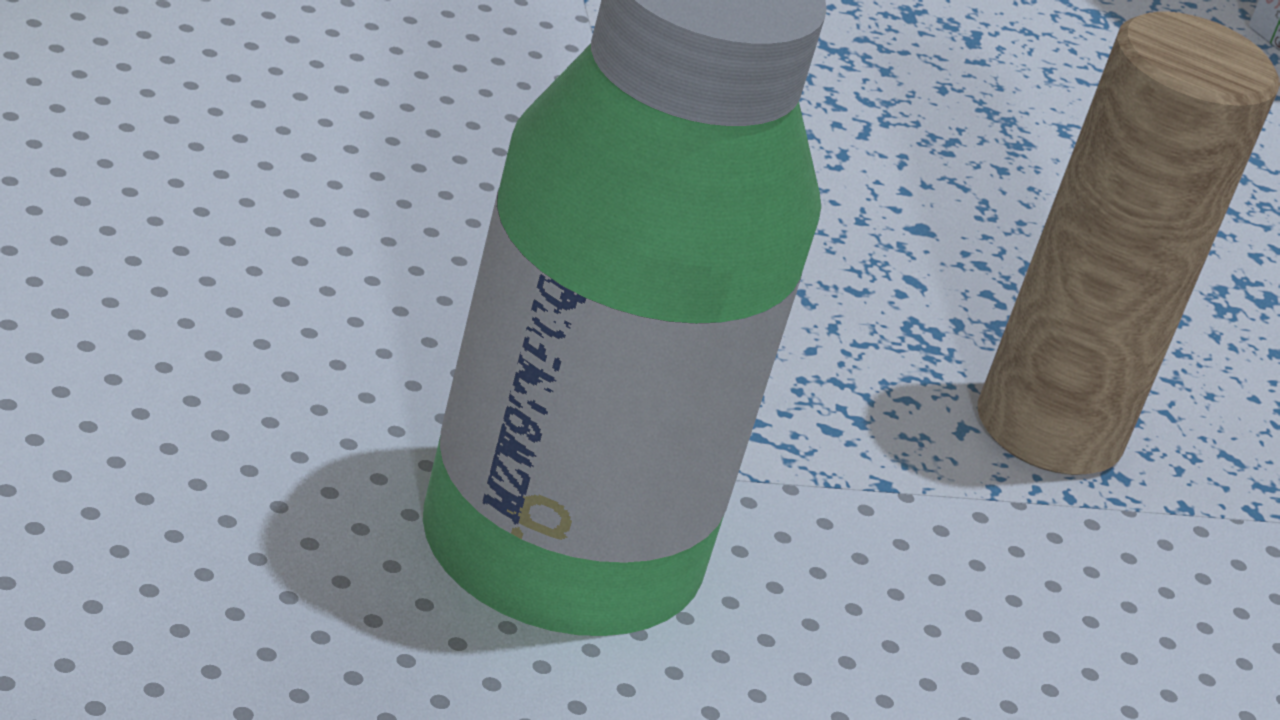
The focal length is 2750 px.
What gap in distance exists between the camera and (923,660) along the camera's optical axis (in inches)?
16.77

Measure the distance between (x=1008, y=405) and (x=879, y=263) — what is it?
0.05 m

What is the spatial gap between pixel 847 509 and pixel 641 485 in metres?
0.07

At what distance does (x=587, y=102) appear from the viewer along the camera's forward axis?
37.5 centimetres

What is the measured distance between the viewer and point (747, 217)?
37.4 centimetres

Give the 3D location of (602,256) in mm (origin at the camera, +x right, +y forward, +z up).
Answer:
(-5, 374, 14)

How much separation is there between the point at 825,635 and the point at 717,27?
0.11 metres

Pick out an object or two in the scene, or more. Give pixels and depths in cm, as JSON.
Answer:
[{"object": "bottle", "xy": [628, 314], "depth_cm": 37.7}]

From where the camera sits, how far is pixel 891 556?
445 mm

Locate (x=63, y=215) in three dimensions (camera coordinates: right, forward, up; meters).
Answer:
(-0.098, 0.467, 0.025)

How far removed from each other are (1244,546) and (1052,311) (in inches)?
2.13

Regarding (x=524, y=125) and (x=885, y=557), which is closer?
(x=524, y=125)

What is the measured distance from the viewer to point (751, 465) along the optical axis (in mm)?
455

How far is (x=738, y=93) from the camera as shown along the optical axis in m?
0.37

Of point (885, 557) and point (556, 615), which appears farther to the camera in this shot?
point (885, 557)

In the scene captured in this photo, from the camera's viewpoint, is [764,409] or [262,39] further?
[262,39]

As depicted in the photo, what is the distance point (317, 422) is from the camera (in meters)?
0.44

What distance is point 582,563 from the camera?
1.325 feet
